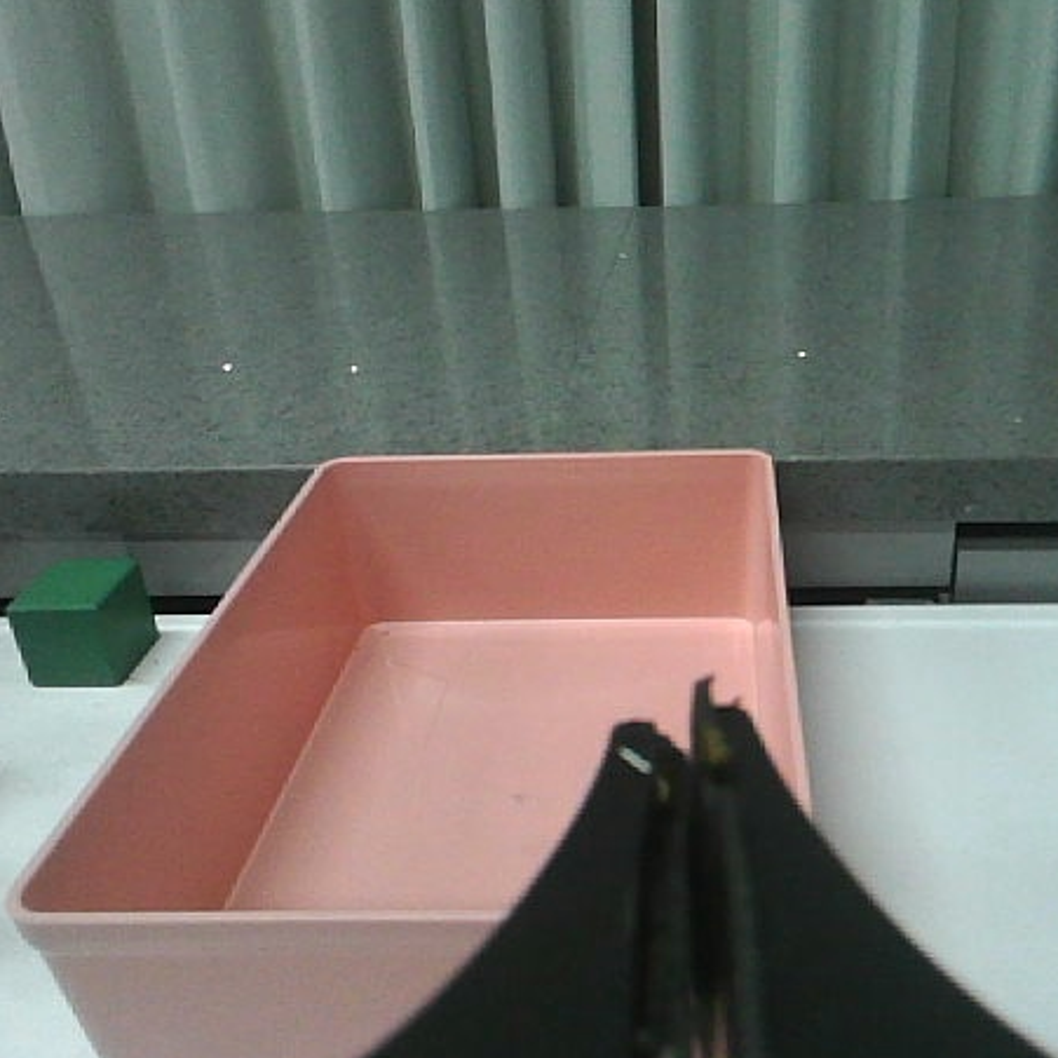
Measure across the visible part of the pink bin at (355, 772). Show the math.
True size ≈ 34.5 cm
Opposite edges: (32, 941), (774, 510)
Apparent size = √((774 − 32)² + (941 − 510)²) = 858 px
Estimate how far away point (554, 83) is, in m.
1.189
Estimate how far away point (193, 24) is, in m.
1.155
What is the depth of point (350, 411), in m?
0.704
